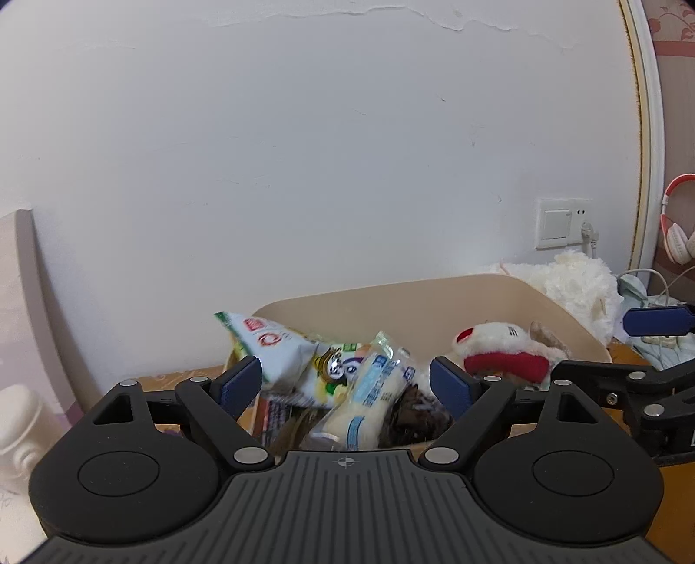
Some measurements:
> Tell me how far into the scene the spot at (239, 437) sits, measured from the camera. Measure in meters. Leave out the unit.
0.068
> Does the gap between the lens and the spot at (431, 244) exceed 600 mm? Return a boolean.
false
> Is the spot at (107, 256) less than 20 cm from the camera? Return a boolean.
false
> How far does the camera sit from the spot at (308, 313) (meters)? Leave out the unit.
0.338
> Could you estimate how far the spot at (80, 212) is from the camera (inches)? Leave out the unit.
11.1
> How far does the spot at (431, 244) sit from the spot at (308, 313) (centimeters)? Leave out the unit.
19.8
